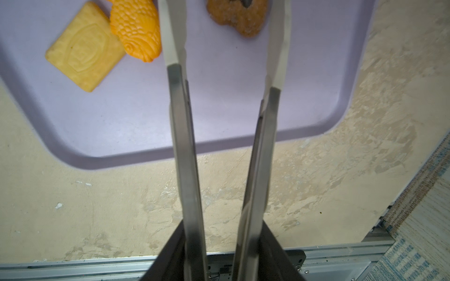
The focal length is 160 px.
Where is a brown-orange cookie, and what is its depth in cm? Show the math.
Position in the image: (228, 13)
Edges: (212, 18), (264, 18)
Size in pixels = 264 - 212 = 52 px
True size ≈ 4.3 cm
Distance = focal length · true size / size in pixels = 160 · 4.3 / 52 = 13.2 cm
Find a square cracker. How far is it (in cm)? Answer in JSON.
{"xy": [86, 51], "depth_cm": 12.8}
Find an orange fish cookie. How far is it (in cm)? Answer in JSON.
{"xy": [135, 20], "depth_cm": 11.7}
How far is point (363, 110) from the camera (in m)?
0.194
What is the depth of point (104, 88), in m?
0.148
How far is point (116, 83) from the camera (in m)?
0.147
